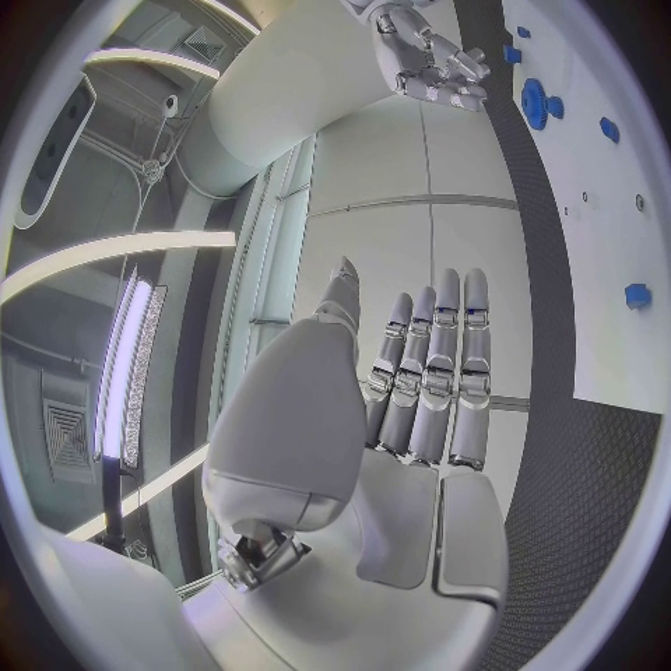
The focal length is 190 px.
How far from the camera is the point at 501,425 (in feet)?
2.22

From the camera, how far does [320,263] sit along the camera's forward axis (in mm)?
1226

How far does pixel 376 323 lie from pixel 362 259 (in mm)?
322

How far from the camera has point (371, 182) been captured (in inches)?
42.50

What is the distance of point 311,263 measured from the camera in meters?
1.26

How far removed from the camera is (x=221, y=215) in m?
1.79

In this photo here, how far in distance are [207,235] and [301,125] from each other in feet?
3.43

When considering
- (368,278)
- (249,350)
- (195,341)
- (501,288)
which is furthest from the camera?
(249,350)

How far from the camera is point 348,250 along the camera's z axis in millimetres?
1127

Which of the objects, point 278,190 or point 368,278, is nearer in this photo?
point 368,278

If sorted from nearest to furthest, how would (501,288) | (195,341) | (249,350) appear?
(501,288) → (195,341) → (249,350)

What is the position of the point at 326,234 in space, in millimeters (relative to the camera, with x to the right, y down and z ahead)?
(-86, -562, 1221)

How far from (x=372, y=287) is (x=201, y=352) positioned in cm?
174.7

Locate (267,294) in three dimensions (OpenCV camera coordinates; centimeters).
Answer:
(-87.4, -42.4, 221.9)

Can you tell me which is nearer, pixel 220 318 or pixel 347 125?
pixel 347 125

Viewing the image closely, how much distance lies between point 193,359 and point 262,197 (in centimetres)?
169.9

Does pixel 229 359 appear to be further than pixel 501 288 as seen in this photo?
Yes

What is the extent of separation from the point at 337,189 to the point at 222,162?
107.2 cm

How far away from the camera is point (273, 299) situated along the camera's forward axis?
85.19 inches

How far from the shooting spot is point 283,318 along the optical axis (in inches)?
79.72

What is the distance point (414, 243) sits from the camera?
0.94m

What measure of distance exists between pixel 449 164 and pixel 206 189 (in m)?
2.13

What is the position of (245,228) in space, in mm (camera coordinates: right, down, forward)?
(-1015, -945, 1794)
